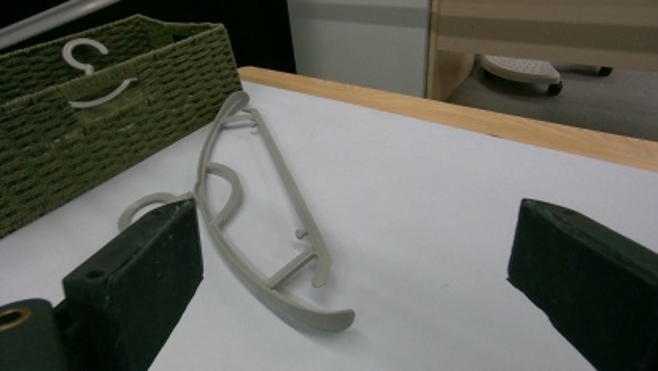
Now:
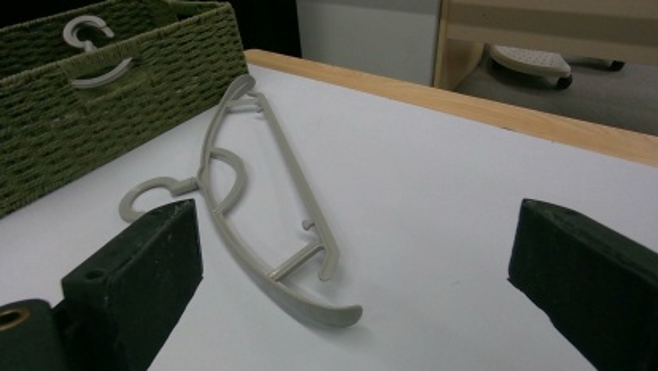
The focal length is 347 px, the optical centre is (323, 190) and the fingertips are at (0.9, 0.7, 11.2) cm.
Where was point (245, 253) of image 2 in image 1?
[241, 263]
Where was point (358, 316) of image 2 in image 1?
[351, 320]
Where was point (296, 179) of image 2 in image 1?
[289, 190]
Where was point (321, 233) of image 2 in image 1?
[314, 241]
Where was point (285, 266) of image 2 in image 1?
[279, 275]
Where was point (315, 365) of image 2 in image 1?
[310, 369]
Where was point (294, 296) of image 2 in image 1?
[288, 303]
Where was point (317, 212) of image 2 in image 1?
[310, 222]
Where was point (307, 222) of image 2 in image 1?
[300, 231]
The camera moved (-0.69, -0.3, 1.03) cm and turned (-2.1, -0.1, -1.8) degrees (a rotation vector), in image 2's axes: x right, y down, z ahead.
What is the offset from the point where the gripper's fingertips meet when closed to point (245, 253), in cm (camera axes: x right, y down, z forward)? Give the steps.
In image 1: (241, 263)
Lens distortion: small
Corrected for the turn = (241, 263) rotated by (2.1, 0.1, 1.8) degrees = (240, 247)
Parallax in y = 247 - 253 = -6 px, too small to triangulate
Estimated depth ≈ 28.6 cm
Right of the camera = (x - centre x) · depth / focal length = (245 - 323) · 28.6 / 347 = -6.4 cm
Down from the camera = (y - centre y) · depth / focal length = (253 - 190) · 28.6 / 347 = 5.2 cm
From the fingertips = (right, down, depth) - fingertips = (-6.4, 5.2, 28.6) - (0.9, 0.7, 11.2) = (-7.3, 4.5, 17.4) cm
Is that point where the fingertips would close? no
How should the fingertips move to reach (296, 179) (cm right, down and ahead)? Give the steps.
In image 1: (289, 190)
Lens distortion: small
Corrected for the turn = (289, 190) rotated by (2.1, 0.1, 1.8) degrees = (290, 176)
Parallax in x = 290 - 296 = -6 px, too small to triangulate
Estimated depth ≈ 35.0 cm
Right of the camera = (x - centre x) · depth / focal length = (296 - 323) · 35.0 / 347 = -2.7 cm
Down from the camera = (y - centre y) · depth / focal length = (179 - 190) · 35.0 / 347 = -1.1 cm
From the fingertips = (right, down, depth) - fingertips = (-2.7, -1.1, 35.0) - (0.9, 0.7, 11.2) = (-3.6, -1.8, 23.8) cm
Is that point where the fingertips would close? no
